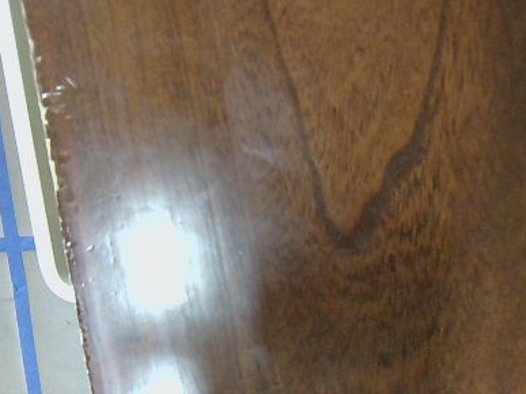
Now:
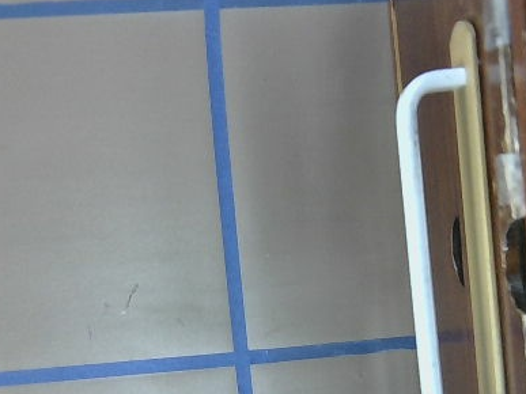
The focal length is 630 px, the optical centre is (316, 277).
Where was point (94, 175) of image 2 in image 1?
out of view
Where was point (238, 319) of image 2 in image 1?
[7, 205]
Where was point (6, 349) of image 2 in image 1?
out of view
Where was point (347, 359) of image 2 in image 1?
hidden
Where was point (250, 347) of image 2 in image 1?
[21, 233]
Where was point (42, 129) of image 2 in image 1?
out of view
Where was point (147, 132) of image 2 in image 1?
out of view
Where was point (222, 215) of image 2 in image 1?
out of view
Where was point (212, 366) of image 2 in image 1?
out of view
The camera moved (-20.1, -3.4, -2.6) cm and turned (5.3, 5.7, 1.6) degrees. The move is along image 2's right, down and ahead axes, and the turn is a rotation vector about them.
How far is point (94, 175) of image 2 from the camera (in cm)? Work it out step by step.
Same point in image 1: out of view, so can't triangulate
Depth ≈ 42.0 cm
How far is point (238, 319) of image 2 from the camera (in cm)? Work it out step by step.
Same point in image 1: (7, 205)
Lens distortion: small
Without the rotation = (7, 205) rotated by (-5.3, -5.7, -1.6) degrees = (-74, 271)
Disparity in x = -74 - 238 = -312 px
Pixels from centre = -74 - 316 = -390 px
Depth = (focal length × move right - pixels from centre × move ahead) / disparity = (630 × (-20.1) - (-390) × (-2.6)) / (-312) = (-12663 - 1014) / (-312) = -13677 / (-312) = 43.8 cm
